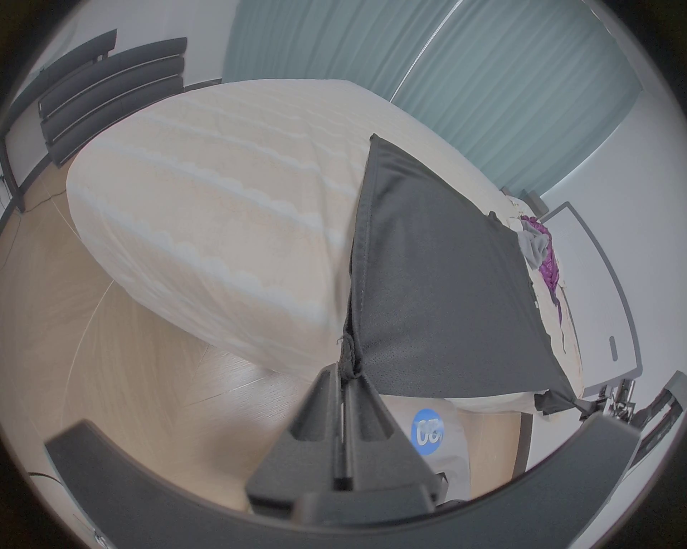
Question: Estimate depth: the point at (379, 124). Use cm. Use a full sentence.
Answer: The camera is separated from the point at (379, 124) by 45.1 centimetres.

Question: From the camera's viewpoint, is the point at (266, 137) closer in than the point at (417, 367)?
Answer: no

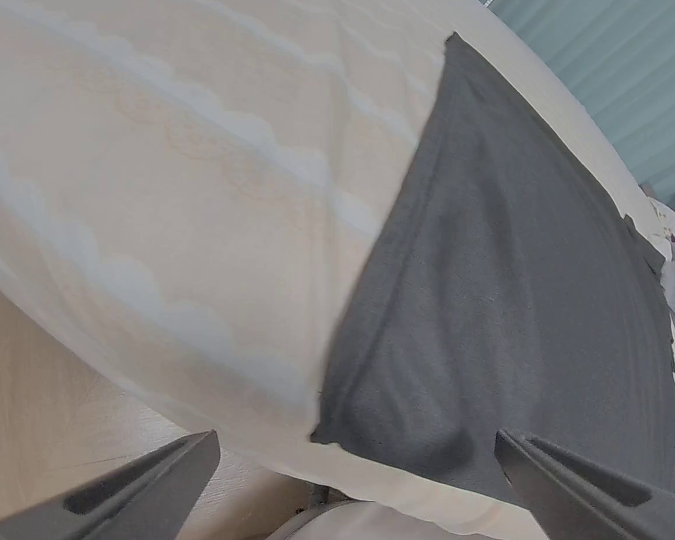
Question: Estimate depth: the point at (484, 298). Use cm. Use a full sentence.
Answer: The camera is separated from the point at (484, 298) by 13.6 centimetres.

Question: From the camera's viewpoint, is the point at (593, 193) closer in than the point at (438, 421)?
Answer: no

